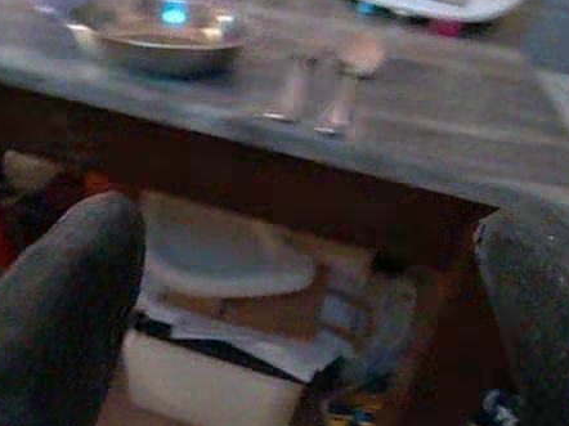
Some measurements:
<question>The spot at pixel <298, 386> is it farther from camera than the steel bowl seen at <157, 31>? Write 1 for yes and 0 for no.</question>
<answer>1</answer>
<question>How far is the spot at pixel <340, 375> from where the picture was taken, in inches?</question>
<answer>roughly 33.8in</answer>
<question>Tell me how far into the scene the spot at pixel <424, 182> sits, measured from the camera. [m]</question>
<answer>roughly 0.333m</answer>
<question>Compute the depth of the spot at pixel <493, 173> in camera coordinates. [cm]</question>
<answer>roughly 34.4cm</answer>
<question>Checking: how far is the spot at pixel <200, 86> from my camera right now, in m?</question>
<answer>roughly 0.371m</answer>
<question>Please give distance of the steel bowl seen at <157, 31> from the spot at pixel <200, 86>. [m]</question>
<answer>roughly 0.101m</answer>
